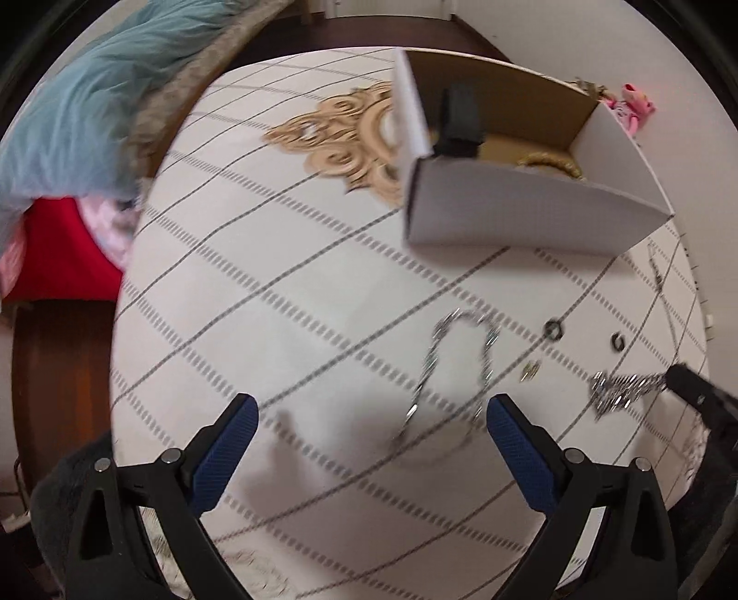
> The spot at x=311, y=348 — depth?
14.5 cm
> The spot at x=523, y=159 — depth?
17.7 cm
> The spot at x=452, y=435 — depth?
13.2 cm
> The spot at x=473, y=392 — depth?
13.8 cm
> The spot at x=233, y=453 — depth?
8.4 cm
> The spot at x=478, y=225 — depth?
13.7 cm
